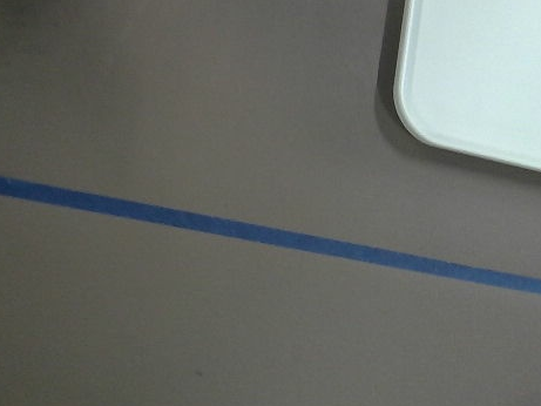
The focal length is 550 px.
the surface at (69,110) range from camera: 299 mm
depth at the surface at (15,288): 288 mm
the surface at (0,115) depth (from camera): 290 mm
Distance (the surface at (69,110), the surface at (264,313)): 161 mm
